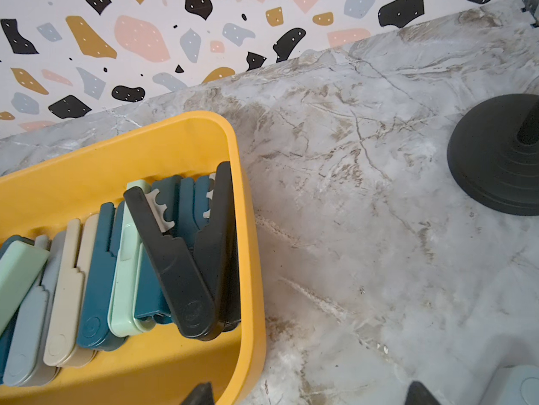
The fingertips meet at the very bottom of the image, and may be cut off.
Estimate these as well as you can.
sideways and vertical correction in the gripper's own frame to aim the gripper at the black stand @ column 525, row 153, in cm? Right: 17.8 centimetres, up: 3.8 centimetres
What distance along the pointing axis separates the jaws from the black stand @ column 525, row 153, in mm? 183 millimetres
